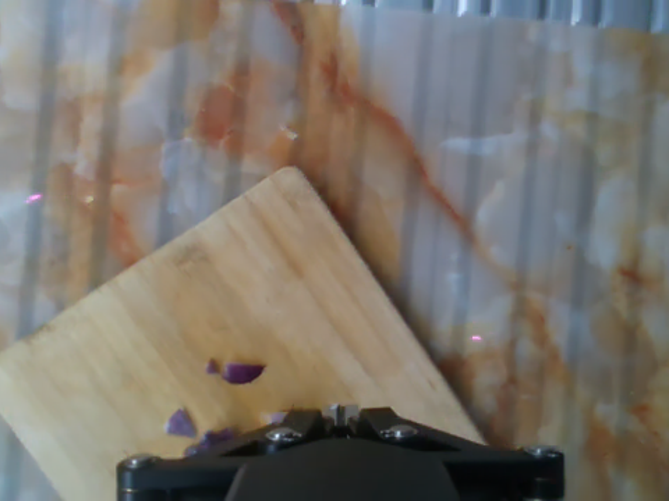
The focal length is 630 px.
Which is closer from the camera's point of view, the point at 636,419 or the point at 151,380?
the point at 151,380

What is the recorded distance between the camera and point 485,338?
427 mm

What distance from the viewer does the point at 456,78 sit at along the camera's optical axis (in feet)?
1.394

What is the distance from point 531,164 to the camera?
42.9 cm

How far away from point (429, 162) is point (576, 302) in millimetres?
140

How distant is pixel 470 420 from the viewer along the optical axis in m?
0.412

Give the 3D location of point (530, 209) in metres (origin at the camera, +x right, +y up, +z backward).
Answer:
(0.135, 0.028, -0.429)

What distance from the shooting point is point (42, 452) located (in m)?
0.391

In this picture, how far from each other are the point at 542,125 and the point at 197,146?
23.4 centimetres

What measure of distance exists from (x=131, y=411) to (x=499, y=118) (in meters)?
0.305

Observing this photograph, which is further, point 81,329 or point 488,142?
point 488,142

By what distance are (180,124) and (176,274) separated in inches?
3.89

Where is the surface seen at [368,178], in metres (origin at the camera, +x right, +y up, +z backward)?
(0.023, 0.048, -0.422)

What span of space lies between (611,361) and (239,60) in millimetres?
325

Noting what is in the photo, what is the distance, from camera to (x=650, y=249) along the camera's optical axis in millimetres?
434

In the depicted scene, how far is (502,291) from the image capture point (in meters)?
0.428

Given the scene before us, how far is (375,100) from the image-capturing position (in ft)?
1.383

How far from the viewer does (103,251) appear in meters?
0.411

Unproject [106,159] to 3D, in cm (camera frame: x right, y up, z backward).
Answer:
(-14.6, 5.9, -41.0)

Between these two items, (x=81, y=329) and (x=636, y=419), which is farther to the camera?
(x=636, y=419)

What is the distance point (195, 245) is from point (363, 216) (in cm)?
11.0
